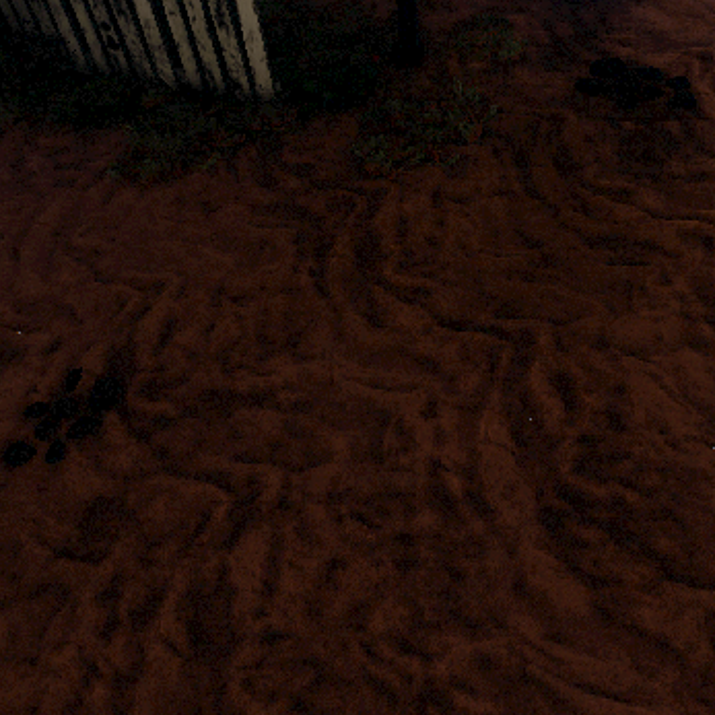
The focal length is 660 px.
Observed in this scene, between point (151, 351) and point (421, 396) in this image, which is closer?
point (421, 396)

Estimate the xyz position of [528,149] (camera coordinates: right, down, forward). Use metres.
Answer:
(1.10, -1.34, 4.02)

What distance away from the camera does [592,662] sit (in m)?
2.23

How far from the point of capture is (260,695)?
2.31 m

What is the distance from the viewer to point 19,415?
10.6ft

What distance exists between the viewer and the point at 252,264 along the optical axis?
3.68 meters

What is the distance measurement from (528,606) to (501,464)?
53cm

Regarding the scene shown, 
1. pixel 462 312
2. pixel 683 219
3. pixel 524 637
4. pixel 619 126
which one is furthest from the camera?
pixel 619 126

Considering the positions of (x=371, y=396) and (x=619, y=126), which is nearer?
(x=371, y=396)

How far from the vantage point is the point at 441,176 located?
13.0 feet

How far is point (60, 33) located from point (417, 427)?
15.8 ft

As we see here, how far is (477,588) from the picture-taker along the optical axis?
2421 mm

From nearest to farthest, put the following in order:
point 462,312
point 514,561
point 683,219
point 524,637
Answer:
point 524,637 < point 514,561 < point 462,312 < point 683,219

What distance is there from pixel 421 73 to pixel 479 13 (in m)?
1.15

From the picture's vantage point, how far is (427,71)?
15.8ft

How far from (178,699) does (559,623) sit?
1.28 m

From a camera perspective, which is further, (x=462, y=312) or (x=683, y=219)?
(x=683, y=219)

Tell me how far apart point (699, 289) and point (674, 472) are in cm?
106

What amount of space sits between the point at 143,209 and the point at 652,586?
3.42 metres

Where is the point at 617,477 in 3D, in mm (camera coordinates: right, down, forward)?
(1011, 445, 2602)

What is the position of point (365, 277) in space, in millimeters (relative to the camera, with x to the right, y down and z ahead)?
(50, -448, 3498)

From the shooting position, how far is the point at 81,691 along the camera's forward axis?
2409 mm

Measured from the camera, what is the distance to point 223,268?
366 centimetres
